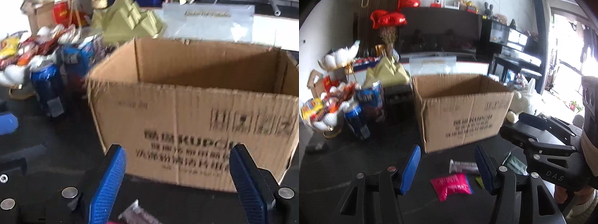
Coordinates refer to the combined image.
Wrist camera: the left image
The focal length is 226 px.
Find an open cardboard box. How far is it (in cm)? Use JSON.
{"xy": [199, 114], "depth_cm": 20.9}
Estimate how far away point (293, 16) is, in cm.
121.7
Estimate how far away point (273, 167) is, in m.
0.223
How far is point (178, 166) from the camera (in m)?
0.257
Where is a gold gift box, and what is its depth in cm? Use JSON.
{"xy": [130, 19], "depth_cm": 49.4}
